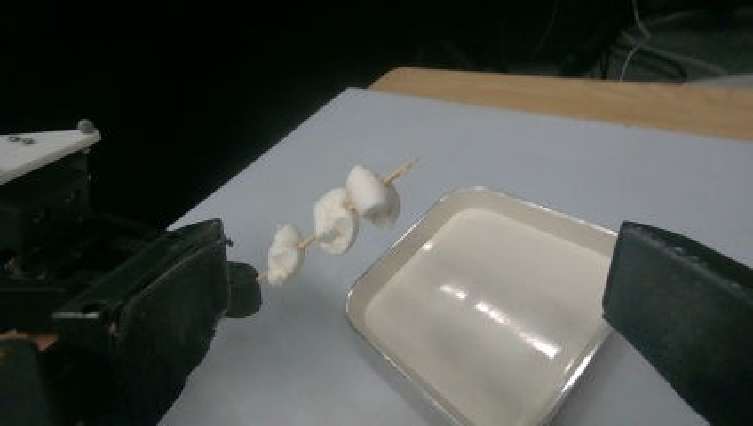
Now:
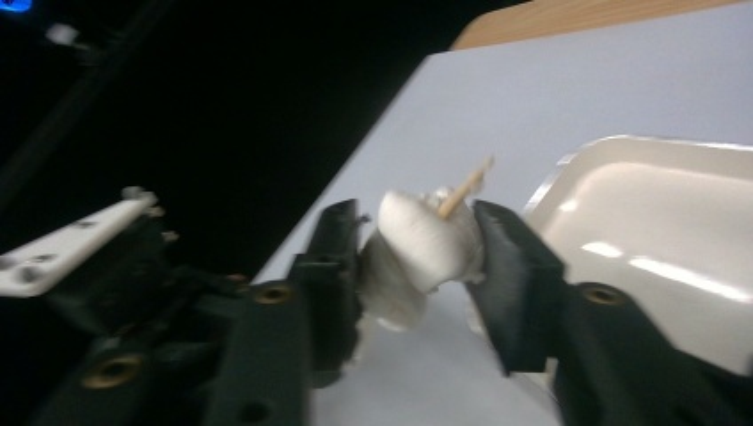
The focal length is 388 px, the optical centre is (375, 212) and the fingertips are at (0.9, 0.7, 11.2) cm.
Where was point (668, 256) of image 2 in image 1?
[500, 300]
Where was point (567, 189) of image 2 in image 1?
[441, 223]
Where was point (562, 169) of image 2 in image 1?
[436, 206]
